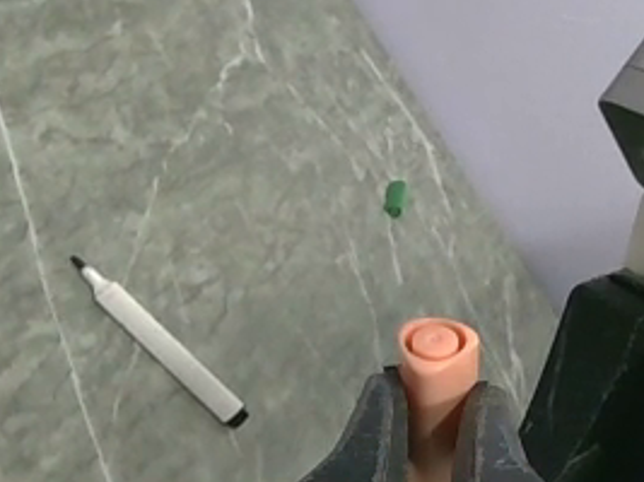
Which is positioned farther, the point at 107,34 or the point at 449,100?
the point at 449,100

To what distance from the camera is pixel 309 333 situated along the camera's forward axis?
0.559 meters

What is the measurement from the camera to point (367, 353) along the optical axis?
23.13 inches

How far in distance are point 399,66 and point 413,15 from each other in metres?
0.047

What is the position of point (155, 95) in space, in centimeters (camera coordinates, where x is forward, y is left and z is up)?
(56.7, 9.2, 8.3)

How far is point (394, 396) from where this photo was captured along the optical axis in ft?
0.425

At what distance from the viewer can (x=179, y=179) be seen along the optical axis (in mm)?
545

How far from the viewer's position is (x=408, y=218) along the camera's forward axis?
70.6cm

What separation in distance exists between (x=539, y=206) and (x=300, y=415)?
1.330 feet

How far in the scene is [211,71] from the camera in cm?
61.7

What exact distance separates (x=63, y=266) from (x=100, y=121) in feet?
0.324

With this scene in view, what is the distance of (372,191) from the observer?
0.688 meters

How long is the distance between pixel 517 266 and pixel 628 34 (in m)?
0.215

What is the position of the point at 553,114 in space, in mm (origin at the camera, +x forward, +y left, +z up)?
(813, -203, 111)

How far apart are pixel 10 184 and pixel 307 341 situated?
182 mm

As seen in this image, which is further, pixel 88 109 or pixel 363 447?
pixel 88 109

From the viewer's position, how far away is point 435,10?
0.836 meters

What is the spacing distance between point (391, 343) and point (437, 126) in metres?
0.310

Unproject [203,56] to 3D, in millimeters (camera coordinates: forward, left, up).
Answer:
(618, 71, 115)

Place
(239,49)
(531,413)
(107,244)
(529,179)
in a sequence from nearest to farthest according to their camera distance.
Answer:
(531,413)
(107,244)
(239,49)
(529,179)

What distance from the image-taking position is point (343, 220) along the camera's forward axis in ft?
2.111

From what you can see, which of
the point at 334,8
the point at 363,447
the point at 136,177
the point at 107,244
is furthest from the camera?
the point at 334,8

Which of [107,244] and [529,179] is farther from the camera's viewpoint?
[529,179]
